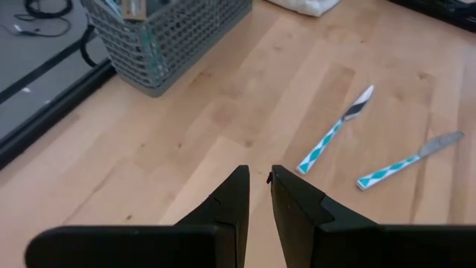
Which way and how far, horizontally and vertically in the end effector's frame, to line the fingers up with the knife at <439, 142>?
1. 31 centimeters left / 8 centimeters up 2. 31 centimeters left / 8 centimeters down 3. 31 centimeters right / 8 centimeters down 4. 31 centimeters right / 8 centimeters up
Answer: 3
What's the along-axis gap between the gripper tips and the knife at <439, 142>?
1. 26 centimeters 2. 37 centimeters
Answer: 1
